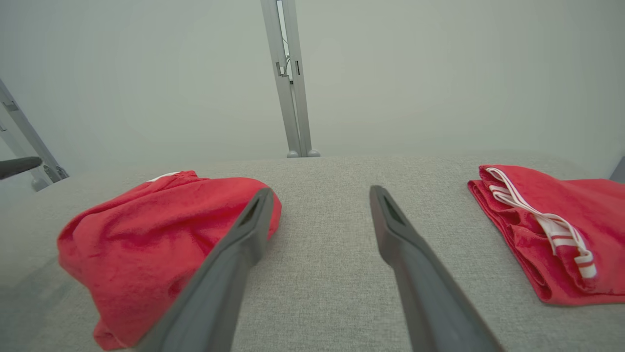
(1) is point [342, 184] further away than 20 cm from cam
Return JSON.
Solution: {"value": true}
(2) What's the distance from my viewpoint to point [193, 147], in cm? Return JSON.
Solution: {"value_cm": 81.8}
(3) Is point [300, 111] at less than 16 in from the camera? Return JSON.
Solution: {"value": false}
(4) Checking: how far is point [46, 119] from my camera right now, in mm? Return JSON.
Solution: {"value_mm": 836}
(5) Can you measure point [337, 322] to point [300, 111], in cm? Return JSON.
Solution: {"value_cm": 59.8}
